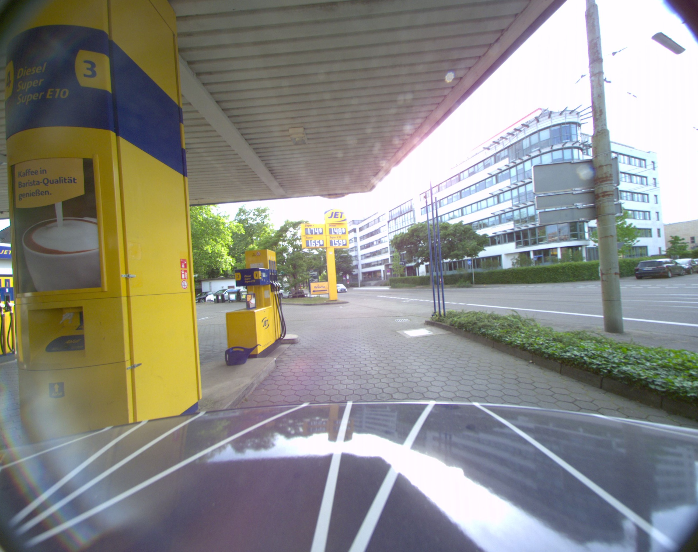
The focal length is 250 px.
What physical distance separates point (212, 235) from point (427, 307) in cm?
3509

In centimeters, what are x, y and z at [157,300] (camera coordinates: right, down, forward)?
(-182, 21, 232)

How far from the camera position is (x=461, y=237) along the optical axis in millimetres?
30791

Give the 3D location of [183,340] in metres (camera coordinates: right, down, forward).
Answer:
(-1.79, 0.67, 2.63)

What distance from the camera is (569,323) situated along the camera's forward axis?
8355mm

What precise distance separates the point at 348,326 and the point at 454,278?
3055 cm

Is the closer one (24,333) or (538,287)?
(24,333)

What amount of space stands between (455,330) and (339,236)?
15.7m

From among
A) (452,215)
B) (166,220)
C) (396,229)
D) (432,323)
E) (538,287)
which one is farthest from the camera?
(396,229)

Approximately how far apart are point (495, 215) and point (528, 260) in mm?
9978

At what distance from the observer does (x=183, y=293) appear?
261 cm

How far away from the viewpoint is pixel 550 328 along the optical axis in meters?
7.55

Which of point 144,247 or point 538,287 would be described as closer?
point 144,247

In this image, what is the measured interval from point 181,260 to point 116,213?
67 centimetres

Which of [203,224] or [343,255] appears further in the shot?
[343,255]

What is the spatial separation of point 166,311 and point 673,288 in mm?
24389

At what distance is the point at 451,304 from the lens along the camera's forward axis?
15388mm

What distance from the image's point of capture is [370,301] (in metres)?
21.4

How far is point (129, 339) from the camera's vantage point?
2.01 meters

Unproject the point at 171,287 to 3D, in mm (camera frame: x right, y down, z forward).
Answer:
(-1832, 95, 2505)

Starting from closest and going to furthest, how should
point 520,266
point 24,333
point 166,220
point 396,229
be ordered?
point 24,333
point 166,220
point 520,266
point 396,229

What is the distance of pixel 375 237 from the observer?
73.6 metres

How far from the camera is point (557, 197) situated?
6263mm
